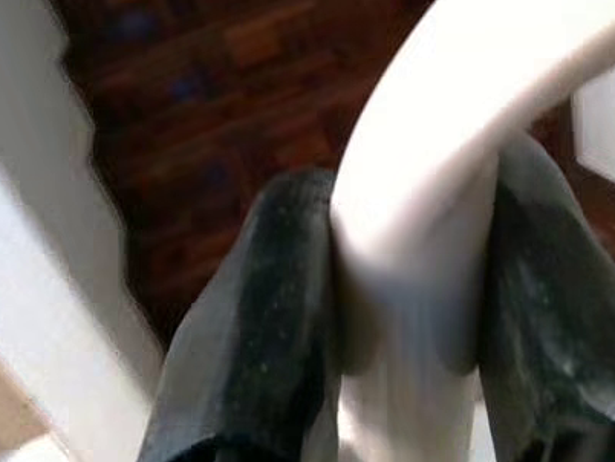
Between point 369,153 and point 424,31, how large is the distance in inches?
0.54

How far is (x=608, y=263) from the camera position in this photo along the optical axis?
0.209 ft

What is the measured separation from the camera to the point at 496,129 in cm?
5.5

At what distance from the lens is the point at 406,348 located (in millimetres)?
76

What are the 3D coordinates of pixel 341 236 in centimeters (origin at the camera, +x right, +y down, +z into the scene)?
(0.4, 0.0, 7.0)

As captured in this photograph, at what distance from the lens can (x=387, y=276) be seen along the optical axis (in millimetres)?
68

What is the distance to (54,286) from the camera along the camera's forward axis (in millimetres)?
842

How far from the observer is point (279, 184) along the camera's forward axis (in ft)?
0.275

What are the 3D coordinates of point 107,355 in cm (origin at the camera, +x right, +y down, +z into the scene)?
(-27.9, 17.2, 89.9)

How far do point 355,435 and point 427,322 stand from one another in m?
0.030

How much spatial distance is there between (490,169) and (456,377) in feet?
0.106

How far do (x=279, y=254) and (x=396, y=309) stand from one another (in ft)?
0.050

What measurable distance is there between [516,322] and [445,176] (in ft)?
0.054

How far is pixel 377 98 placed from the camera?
0.066 m

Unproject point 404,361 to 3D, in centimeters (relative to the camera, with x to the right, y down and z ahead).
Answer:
(1.2, 1.6, 7.9)

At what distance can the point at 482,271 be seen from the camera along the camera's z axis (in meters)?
0.070

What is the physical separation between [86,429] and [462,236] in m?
0.974

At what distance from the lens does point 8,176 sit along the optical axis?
2.714 feet
